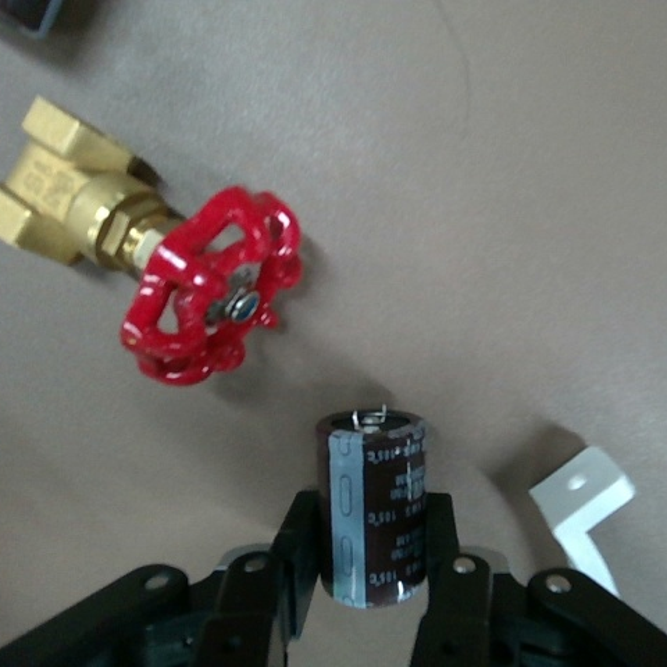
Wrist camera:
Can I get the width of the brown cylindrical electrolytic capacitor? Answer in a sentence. It measures about 2.7 cm.
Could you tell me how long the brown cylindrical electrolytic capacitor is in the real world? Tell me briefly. Best guess, 5.0 cm.
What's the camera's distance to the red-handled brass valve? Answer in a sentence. The camera is 11.0 cm from the red-handled brass valve.
